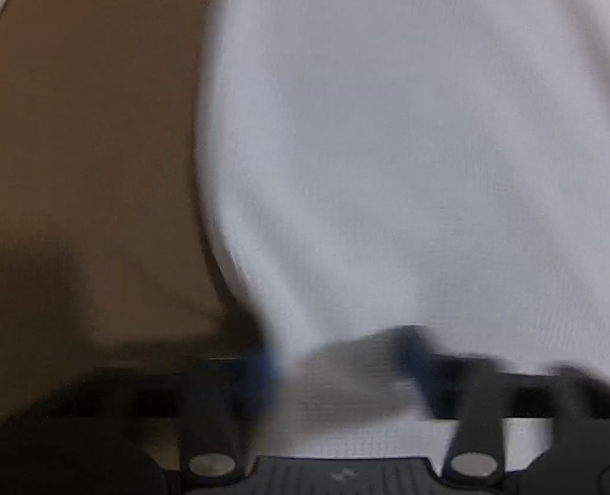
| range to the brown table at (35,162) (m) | 0.168 |
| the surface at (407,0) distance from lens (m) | 0.188 |
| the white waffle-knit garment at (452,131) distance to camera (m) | 0.169 |
